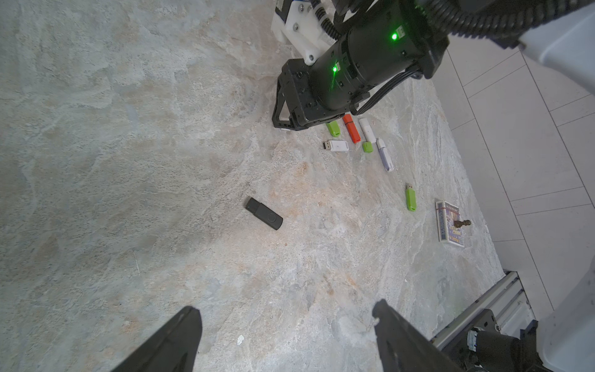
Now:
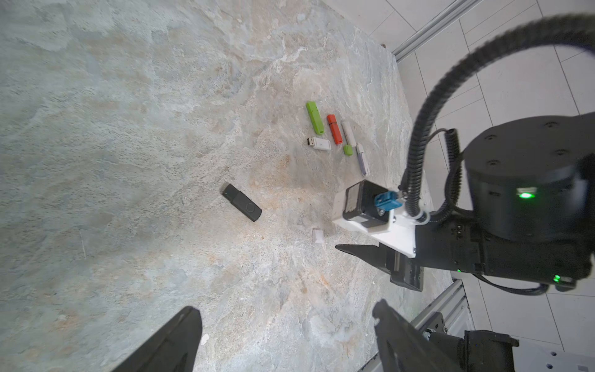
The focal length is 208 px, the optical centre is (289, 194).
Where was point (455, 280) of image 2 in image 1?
[507, 272]
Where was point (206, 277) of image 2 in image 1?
[237, 284]
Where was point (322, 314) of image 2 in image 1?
[351, 314]
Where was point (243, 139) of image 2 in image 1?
[261, 153]
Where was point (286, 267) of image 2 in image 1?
[311, 271]
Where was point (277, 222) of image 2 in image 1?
[298, 228]
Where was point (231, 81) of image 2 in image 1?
[245, 101]
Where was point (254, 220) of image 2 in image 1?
[276, 229]
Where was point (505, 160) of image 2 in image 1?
moved
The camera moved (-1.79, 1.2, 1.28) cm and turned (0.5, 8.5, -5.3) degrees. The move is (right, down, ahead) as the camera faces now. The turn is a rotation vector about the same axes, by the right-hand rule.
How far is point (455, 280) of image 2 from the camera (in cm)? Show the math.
Same point in image 1: (507, 272)
Lens distortion: small, but non-square pixels can throw off triangulation
Depth by eye: about 64.0 cm
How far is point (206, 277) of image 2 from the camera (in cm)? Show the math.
Same point in image 1: (237, 284)
Lens distortion: small, but non-square pixels can throw off triangulation
Depth by eye: about 21.7 cm
